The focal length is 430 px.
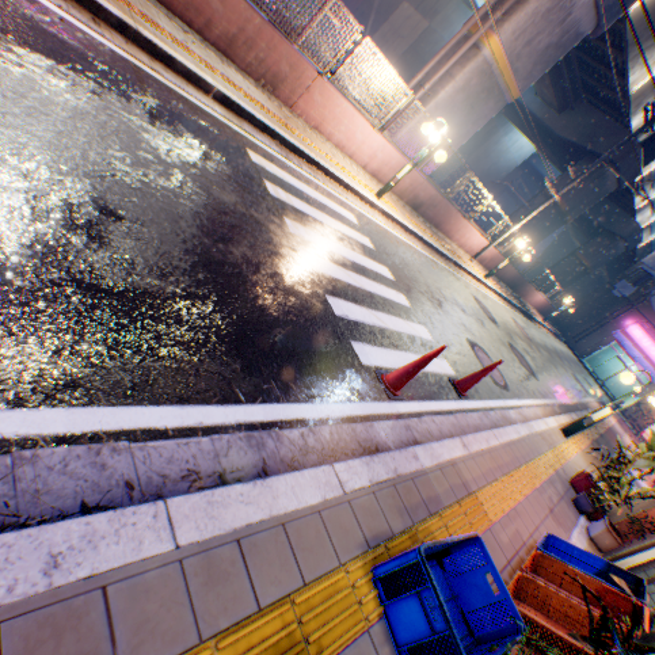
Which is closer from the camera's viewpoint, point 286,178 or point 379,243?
point 286,178

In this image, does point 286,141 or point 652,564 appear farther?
point 286,141

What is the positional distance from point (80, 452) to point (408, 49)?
30.6 m

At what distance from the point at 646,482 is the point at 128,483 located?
20654mm

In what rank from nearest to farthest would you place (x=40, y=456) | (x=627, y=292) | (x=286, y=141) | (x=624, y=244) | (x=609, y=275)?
(x=40, y=456)
(x=286, y=141)
(x=624, y=244)
(x=627, y=292)
(x=609, y=275)

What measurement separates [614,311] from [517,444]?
37282 millimetres

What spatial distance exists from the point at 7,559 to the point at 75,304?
1511 millimetres

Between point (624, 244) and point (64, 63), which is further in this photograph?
point (624, 244)

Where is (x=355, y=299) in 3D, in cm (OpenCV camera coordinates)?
(40, -42, 628)

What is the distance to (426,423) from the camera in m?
5.37

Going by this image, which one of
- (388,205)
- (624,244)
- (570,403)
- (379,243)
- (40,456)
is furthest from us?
(624,244)

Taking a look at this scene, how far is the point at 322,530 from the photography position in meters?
2.67

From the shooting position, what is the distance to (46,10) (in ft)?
15.2

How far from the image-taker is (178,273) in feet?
11.6

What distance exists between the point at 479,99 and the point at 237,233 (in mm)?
13567

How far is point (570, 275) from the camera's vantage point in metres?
36.2

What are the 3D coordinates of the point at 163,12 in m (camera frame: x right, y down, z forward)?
(-2.79, -5.34, 7.23)

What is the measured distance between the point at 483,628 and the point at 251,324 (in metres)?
2.88

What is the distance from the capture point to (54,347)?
2.32 meters

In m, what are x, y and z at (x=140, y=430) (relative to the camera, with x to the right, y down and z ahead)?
(-1.04, 0.57, 2.40)

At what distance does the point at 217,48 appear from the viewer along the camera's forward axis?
8.25 metres

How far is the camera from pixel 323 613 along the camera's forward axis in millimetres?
2307

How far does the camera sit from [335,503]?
2912 mm
